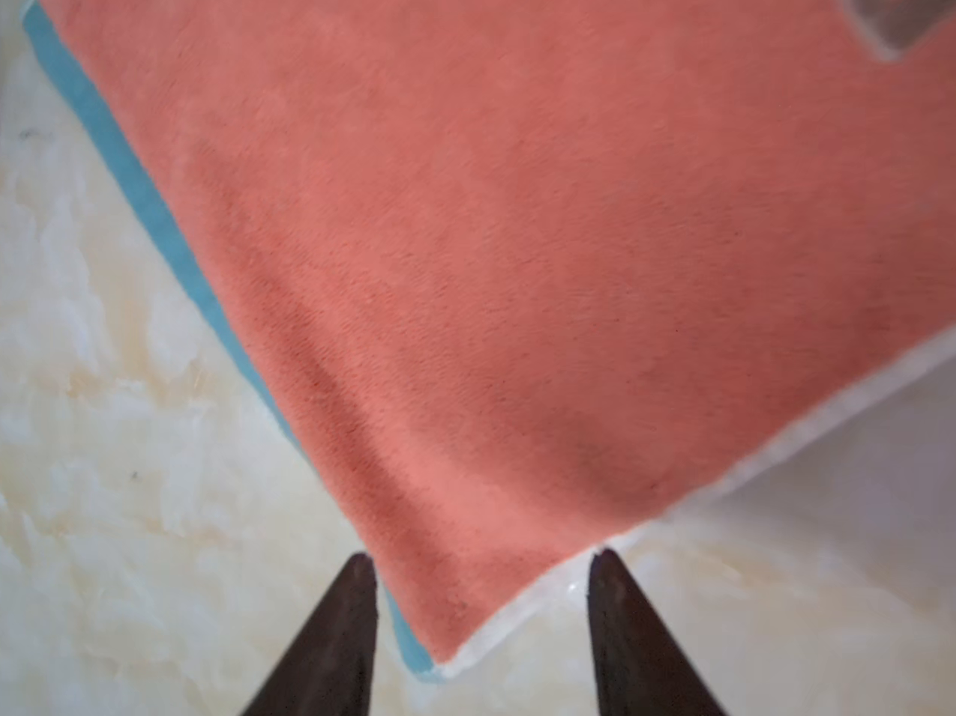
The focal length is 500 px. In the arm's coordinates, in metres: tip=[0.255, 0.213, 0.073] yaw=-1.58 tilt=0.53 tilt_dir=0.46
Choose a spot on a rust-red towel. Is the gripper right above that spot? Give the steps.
Rust-red towel: at (609, 145)
Going straight down, the gripper lands at: (521, 479)
Gap right in the image ≈ 0.025 m
Gap up in the image ≈ 0.088 m
Image right, in the arm's axes = (cos(yaw), sin(yaw)) = (cos(-1.58), sin(-1.58)) = (-0.009, -1.000)
Image up, in the arm's axes = (-sin(yaw), cos(yaw)) = (1.000, -0.009)
Move = gap right · image right + gap up · image up = 0.025 · (-0.009, -1.000) + 0.088 · (1.000, -0.009) = (0.088, -0.026) m
Goal = tip + move = (0.255, 0.213) + (0.088, -0.026) = (0.343, 0.187) m
Length of the move = √(0.088² + (-0.026)²) = 0.092 m
Lined up (within 0.02 m)? 0.092 ≥ 0.02, so no
